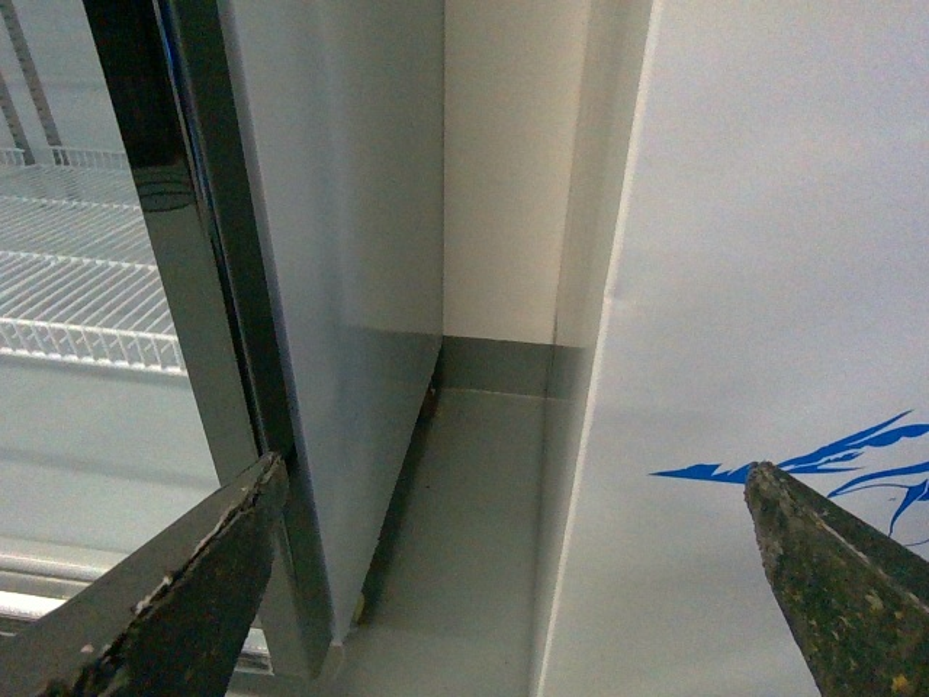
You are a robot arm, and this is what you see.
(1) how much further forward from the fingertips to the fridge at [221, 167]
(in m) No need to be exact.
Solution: 0.19 metres
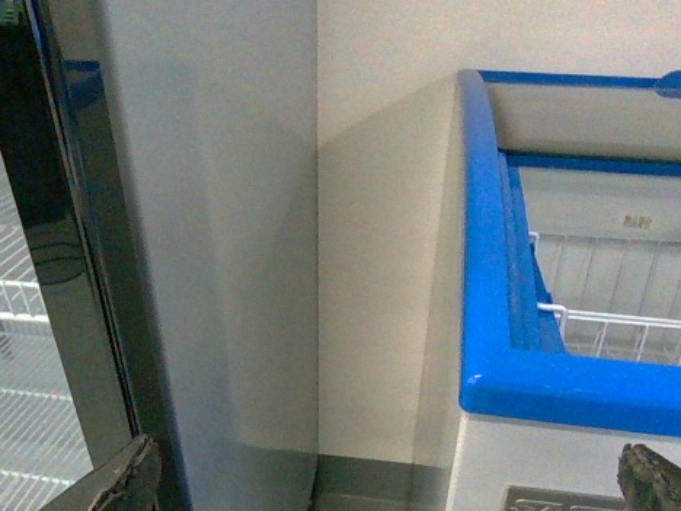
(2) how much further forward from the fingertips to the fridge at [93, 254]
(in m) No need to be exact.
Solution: 0.18 metres
